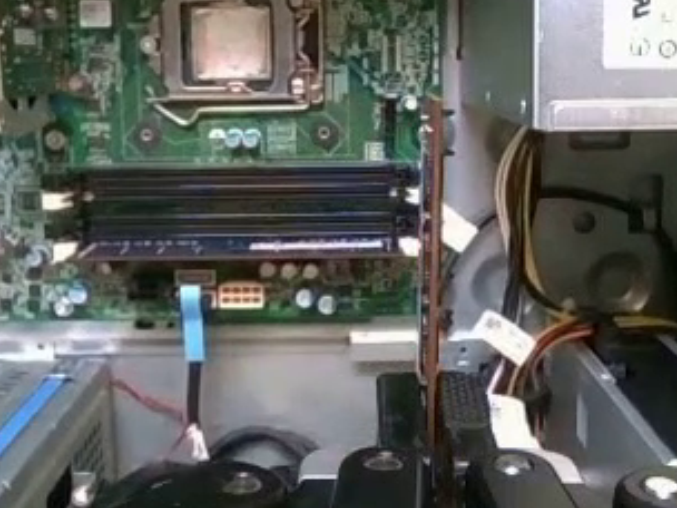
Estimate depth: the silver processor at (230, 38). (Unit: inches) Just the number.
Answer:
14.1
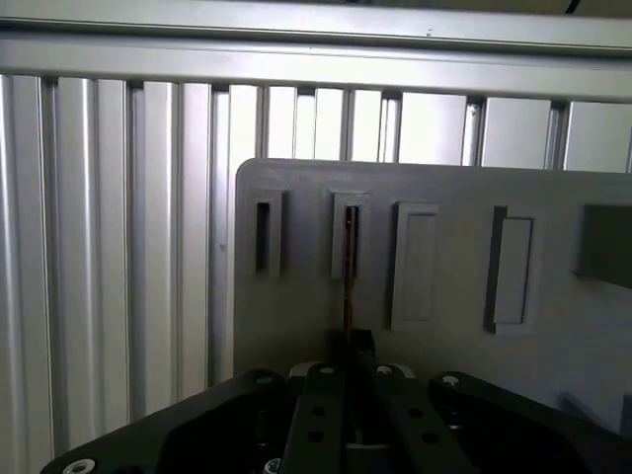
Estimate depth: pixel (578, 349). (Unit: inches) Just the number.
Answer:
7.3
